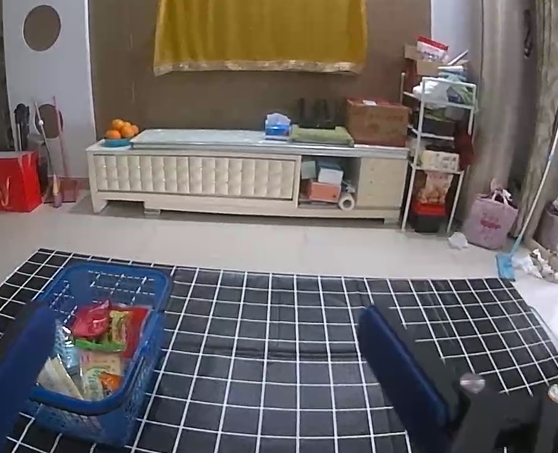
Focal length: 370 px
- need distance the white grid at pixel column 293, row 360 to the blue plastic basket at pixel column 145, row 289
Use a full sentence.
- In the real scene, the white grid at pixel column 293, row 360 and the blue plastic basket at pixel column 145, row 289 are separated by 24.8 cm, point to point.
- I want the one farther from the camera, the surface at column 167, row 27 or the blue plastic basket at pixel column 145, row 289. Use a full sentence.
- Checking the surface at column 167, row 27 against the blue plastic basket at pixel column 145, row 289, the farther from the camera turns out to be the surface at column 167, row 27.
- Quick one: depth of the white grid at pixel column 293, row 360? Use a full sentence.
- Along the camera's viewing axis, the white grid at pixel column 293, row 360 is 53.1 cm out.
